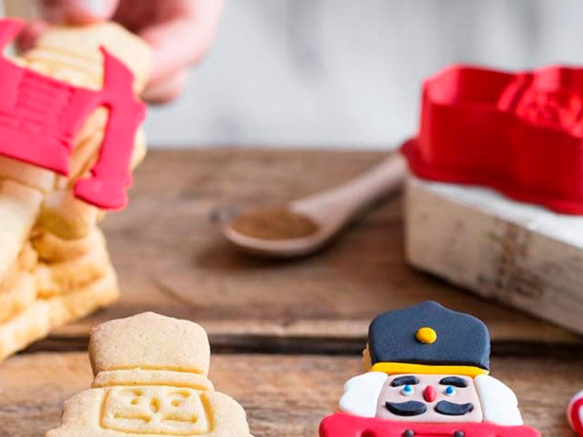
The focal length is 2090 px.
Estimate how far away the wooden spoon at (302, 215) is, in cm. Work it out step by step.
Edge pixels: (223, 237), (407, 170)
Physical size across the line of sight ≈ 7.1 cm
Size in pixels = sqrt((407 - 223)^2 + (237 - 170)^2) = 196 px
Distance = focal length * physical size / size in pixels = 2090 * 7.1 / 196 = 75.7 cm
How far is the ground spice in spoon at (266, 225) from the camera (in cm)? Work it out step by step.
Edge pixels: (226, 225), (318, 225)
Physical size across the line of sight ≈ 3.3 cm
Size in pixels = 318 - 226 = 92 px
Distance = focal length * physical size / size in pixels = 2090 * 3.3 / 92 = 75.0 cm
